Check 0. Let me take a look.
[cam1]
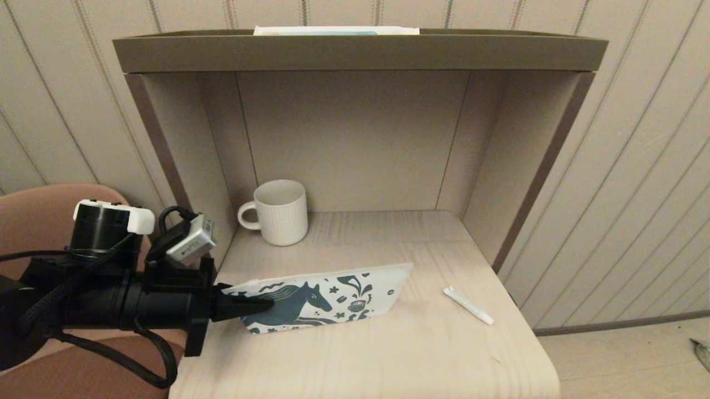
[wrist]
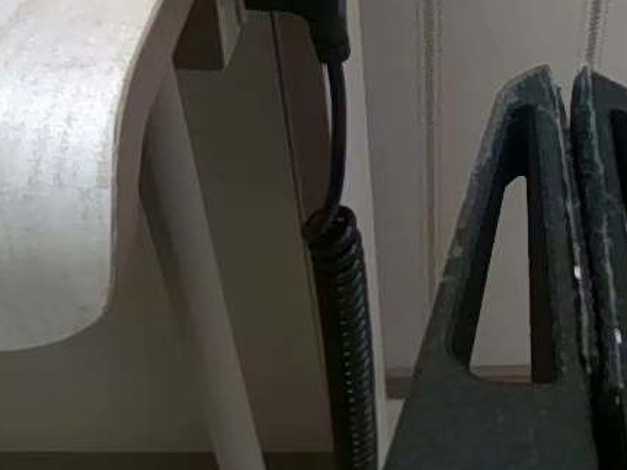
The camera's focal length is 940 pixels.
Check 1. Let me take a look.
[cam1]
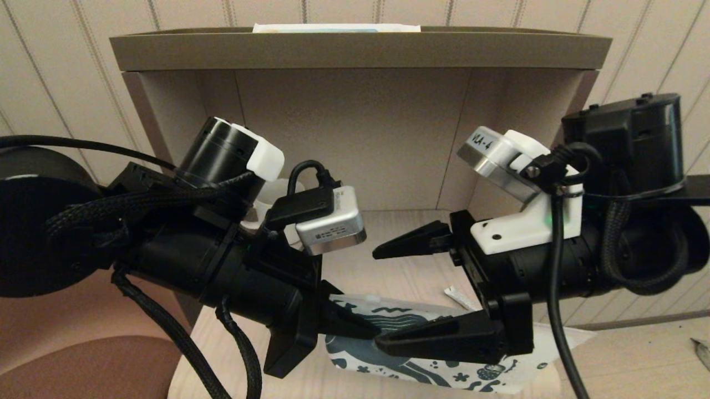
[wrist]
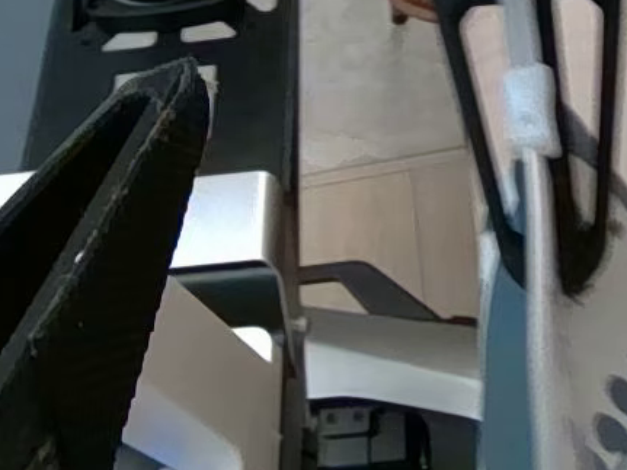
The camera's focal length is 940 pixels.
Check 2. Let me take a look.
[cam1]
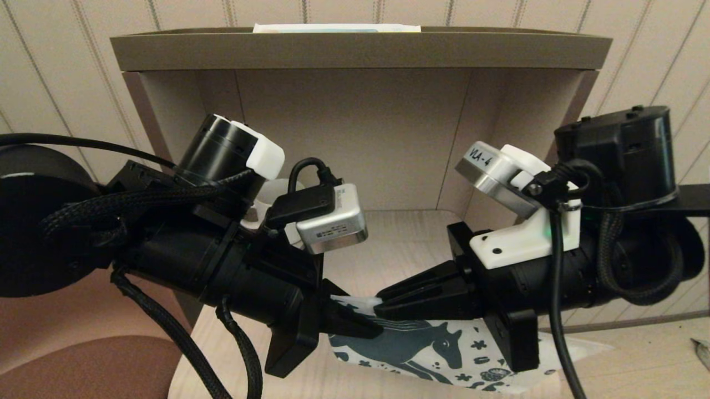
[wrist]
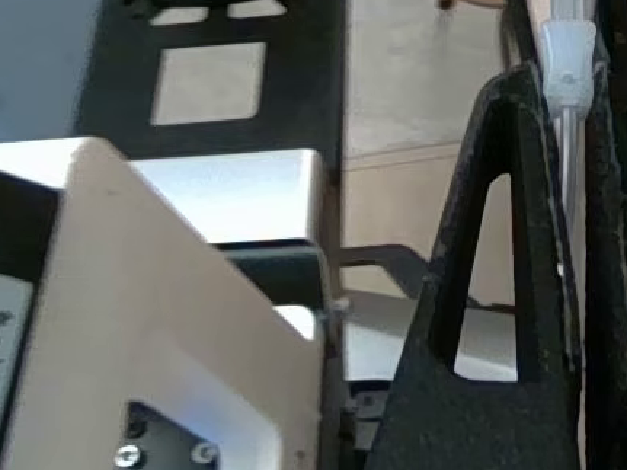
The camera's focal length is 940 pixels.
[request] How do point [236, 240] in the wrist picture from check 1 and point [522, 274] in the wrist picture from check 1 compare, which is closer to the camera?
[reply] Point [522, 274] in the wrist picture from check 1.
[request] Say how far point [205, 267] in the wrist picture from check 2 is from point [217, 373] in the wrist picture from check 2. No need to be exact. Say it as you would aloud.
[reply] Four centimetres.
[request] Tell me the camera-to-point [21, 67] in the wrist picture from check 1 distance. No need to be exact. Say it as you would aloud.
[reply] One hundred twenty-one centimetres.
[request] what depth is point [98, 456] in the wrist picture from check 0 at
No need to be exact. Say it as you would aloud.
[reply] One hundred ten centimetres.
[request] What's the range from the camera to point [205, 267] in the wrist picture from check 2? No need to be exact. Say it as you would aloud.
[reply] Thirty-four centimetres.
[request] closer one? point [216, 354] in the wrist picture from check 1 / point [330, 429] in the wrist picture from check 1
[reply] Point [216, 354] in the wrist picture from check 1.
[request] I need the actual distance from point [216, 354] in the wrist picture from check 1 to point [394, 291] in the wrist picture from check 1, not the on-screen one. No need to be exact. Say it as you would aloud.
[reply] Fifty-two centimetres.
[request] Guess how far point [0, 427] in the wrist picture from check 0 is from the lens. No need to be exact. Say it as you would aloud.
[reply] One hundred eight centimetres.
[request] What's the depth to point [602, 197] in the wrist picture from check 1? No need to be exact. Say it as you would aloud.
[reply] Eighteen centimetres.
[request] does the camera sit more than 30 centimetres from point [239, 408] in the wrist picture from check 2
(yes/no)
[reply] Yes.
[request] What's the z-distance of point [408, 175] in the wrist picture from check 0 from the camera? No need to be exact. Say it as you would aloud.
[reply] Eighty-three centimetres.
